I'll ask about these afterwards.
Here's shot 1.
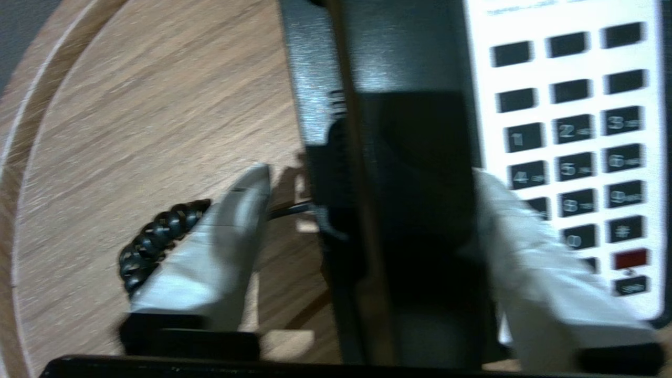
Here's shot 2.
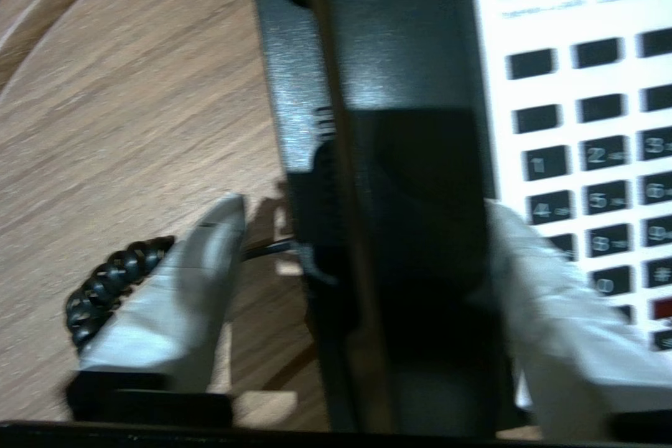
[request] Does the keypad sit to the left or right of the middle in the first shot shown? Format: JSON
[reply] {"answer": "right"}
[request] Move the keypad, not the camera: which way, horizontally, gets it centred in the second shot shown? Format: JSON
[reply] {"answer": "left"}
